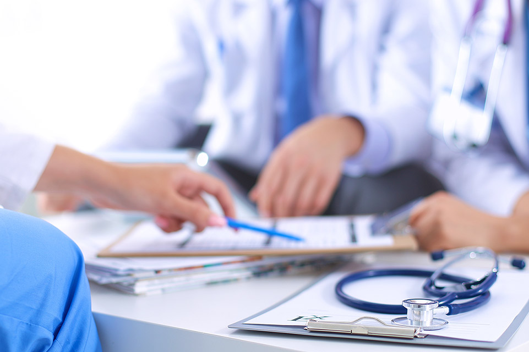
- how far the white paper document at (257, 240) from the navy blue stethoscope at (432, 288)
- They're about 8.5 inches apart.
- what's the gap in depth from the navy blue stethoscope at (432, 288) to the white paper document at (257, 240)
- 6.2 inches, approximately.
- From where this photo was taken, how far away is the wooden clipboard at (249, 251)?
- Looks like 27.5 inches.
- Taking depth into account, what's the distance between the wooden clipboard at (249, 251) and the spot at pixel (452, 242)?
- It comes to 9.0 inches.
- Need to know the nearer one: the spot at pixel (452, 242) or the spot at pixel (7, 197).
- It's the spot at pixel (7, 197).
